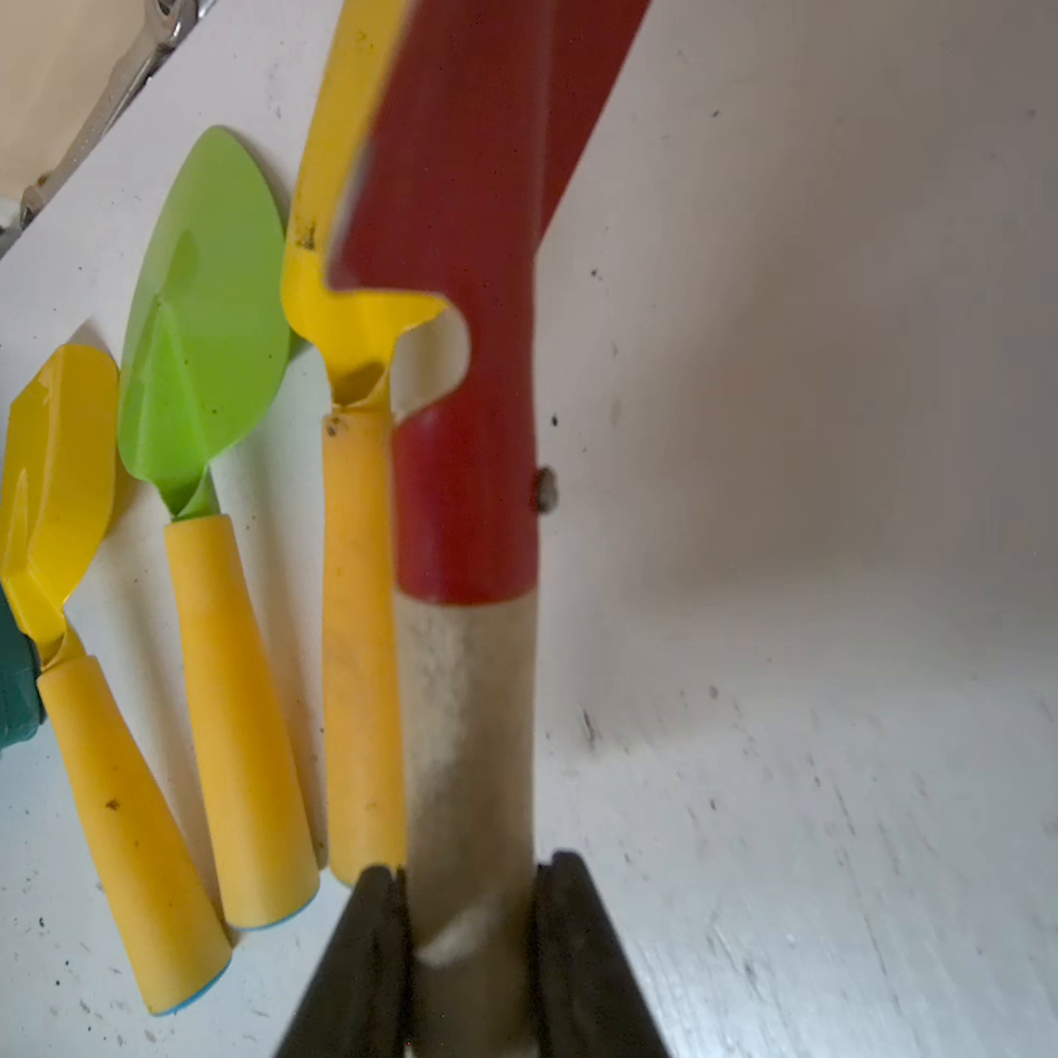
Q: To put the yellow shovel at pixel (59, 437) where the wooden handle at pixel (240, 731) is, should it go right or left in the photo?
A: right
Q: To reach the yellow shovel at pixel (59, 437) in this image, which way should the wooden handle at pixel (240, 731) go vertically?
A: up
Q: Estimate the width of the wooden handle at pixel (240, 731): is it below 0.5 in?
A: no
